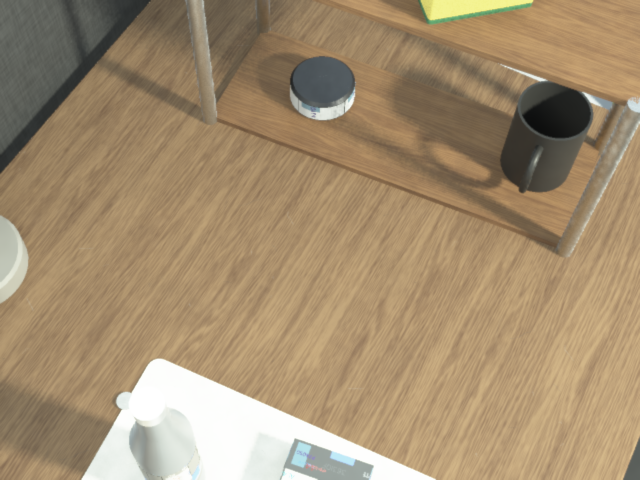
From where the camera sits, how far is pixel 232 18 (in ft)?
4.341

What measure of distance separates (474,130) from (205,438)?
52.5cm

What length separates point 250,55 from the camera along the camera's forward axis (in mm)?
1279

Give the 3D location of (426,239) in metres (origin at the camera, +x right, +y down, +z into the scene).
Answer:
(0.131, -0.001, 1.152)

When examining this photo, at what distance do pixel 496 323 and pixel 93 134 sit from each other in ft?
1.856

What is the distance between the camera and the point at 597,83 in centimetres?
90.9

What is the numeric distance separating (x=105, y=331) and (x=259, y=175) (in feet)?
0.906

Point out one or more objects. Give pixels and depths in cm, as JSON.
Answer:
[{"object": "mug", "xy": [538, 150], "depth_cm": 109.3}]

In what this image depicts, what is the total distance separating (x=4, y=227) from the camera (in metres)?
1.108

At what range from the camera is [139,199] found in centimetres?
117.2

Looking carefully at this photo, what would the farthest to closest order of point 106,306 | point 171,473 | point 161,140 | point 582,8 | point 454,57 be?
1. point 454,57
2. point 161,140
3. point 106,306
4. point 582,8
5. point 171,473

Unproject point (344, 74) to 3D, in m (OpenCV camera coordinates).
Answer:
(0.032, -0.215, 1.221)

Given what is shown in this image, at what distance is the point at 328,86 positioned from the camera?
121.1cm

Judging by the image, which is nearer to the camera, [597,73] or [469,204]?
[597,73]

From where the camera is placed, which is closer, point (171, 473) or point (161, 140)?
point (171, 473)

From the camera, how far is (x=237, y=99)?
124.2 cm

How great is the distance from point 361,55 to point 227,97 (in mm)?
198

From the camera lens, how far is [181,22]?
131.8cm
